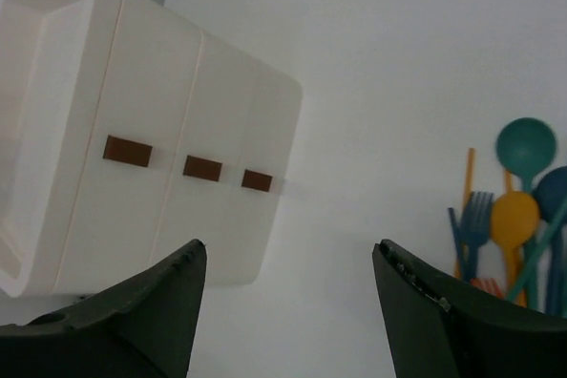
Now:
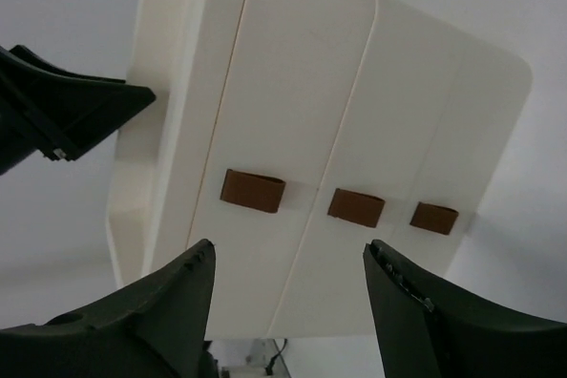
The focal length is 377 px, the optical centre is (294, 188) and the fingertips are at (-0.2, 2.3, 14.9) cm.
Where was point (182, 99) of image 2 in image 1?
[73, 81]
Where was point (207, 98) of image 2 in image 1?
[93, 82]
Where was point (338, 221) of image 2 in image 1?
[192, 179]
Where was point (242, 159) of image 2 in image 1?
[120, 129]
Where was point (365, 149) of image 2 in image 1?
[204, 127]
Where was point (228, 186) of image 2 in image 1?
[109, 148]
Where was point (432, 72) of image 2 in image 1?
[241, 79]
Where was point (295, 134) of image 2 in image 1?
[156, 113]
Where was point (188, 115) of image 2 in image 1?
[79, 92]
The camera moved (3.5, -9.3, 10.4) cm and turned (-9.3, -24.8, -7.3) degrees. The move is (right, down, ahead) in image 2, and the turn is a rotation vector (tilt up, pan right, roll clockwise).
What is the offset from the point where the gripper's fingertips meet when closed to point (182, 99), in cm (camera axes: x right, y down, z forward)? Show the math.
In image 1: (73, 81)
Lens distortion: small
With the camera's turn undone = (73, 81) rotated by (9.3, 24.8, 7.3) degrees = (267, 14)
Shift in x = 267 - 182 = 85 px
Pixels from centre = 267 - 294 = -27 px
Depth = (focal length × move right - pixels from centre × move ahead) / shift = (377 × 3.5 - (-27) × 10.4) / 85 = (1319.5 - (-280.8)) / 85 = 1600.3 / 85 = 18.8 cm
Right of the camera = (x - centre x) × depth / focal length = (182 - 294) × 18.8 / 377 = -5.6 cm
Down from the camera = (y - centre y) × depth / focal length = (99 - 188) × 18.8 / 377 = -4.4 cm
Offset = (right, down, depth) - fingertips = (-5.6, -4.4, 18.8) - (-0.2, 2.3, 14.9) = (-5.4, -6.7, 3.9) cm
Between the fingers? no
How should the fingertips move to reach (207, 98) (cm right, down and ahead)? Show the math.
In image 1: (93, 82)
Lens distortion: small
With the camera's turn undone = (93, 82) rotated by (9.3, 24.8, 7.3) degrees = (284, 14)
Shift in y = 14 - 98 = -84 px
Pixels from centre = 14 - 188 = -174 px
Depth = (focal length × move down - pixels from centre × move ahead) / shift = (377 × (-9.3) - (-174) × 10.4) / (-84) = (-3506.1 - (-1809.6)) / (-84) = -1696.5 / (-84) = 20.2 cm
Right of the camera = (x - centre x) × depth / focal length = (207 - 294) × 20.2 / 377 = -4.7 cm
Down from the camera = (y - centre y) × depth / focal length = (98 - 188) × 20.2 / 377 = -4.8 cm
Offset = (right, down, depth) - fingertips = (-4.7, -4.8, 20.2) - (-0.2, 2.3, 14.9) = (-4.5, -7.1, 5.3) cm
Between the fingers? no
